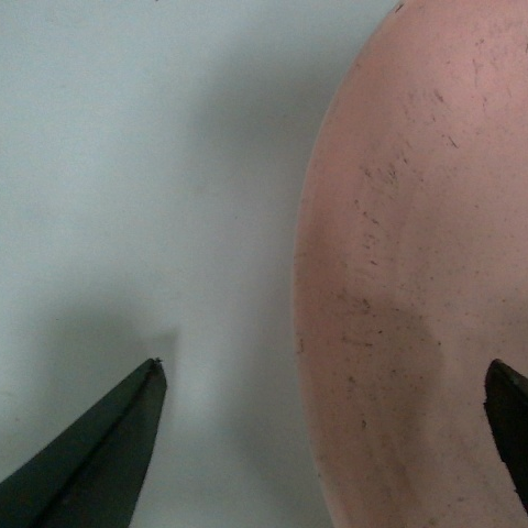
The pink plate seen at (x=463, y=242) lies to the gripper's right.
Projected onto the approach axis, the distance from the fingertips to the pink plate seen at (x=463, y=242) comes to 0.03 metres.
